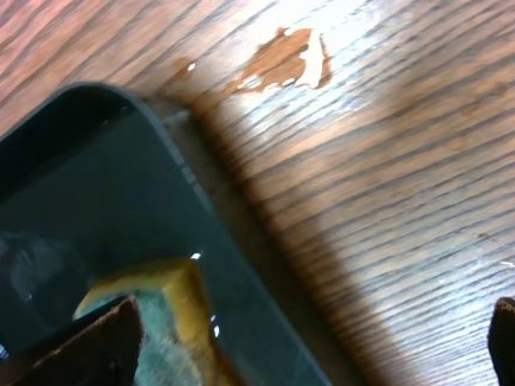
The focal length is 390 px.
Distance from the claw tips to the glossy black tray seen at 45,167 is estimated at 151 mm.
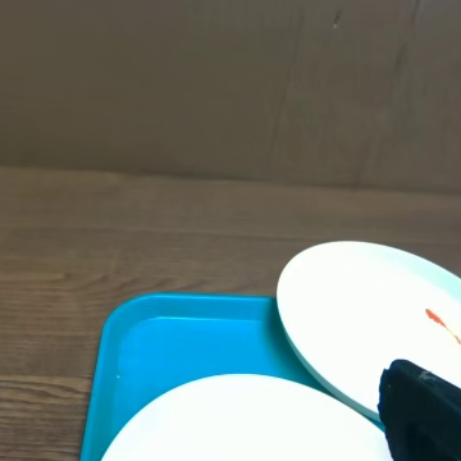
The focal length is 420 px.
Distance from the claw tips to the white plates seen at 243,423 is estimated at 191 mm.
